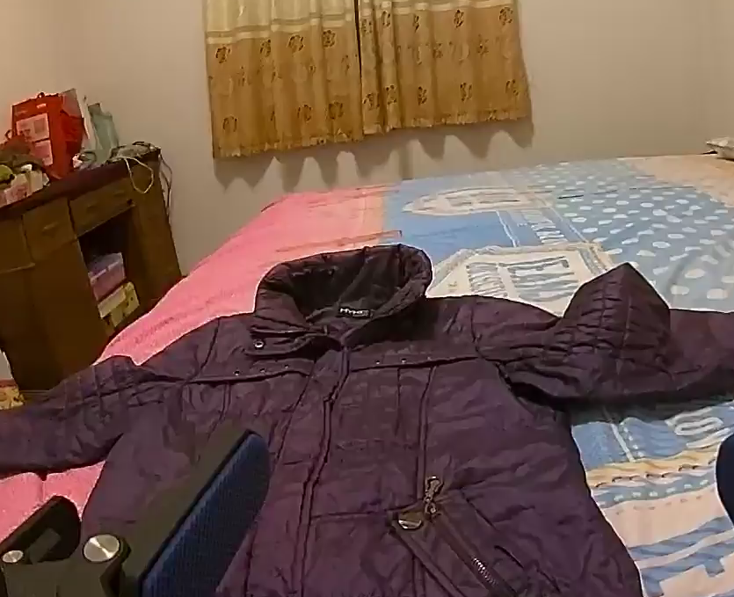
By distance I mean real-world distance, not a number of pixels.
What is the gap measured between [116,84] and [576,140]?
2220 millimetres

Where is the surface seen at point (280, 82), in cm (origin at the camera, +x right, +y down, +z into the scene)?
(-41.2, -92.6, 222.9)

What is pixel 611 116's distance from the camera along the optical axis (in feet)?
6.913

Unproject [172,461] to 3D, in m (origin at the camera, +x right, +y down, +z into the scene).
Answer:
(-0.193, 0.153, 0.483)

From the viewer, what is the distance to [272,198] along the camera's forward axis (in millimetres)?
2471

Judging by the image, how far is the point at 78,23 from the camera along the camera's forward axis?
2.233 meters

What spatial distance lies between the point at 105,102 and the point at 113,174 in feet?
2.038

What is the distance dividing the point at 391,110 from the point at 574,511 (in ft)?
6.881

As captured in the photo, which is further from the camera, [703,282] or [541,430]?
[703,282]

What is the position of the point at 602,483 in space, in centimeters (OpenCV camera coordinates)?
(17.5, 14.6, 37.4)

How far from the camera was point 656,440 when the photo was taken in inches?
15.65

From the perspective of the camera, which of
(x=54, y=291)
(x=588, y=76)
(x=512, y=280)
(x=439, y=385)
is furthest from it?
(x=588, y=76)

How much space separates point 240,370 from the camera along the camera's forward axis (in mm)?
616

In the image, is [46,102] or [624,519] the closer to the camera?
[624,519]

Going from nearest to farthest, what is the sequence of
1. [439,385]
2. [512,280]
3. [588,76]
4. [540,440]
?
[540,440]
[439,385]
[512,280]
[588,76]

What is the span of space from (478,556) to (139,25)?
2678 mm

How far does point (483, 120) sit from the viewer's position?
2.183 metres

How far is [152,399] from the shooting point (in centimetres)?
57.2

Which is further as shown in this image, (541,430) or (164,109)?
(164,109)

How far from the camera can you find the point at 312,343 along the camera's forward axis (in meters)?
0.633

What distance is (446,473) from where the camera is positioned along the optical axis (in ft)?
1.346

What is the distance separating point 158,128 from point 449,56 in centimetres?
140.5

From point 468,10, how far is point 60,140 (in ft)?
6.023
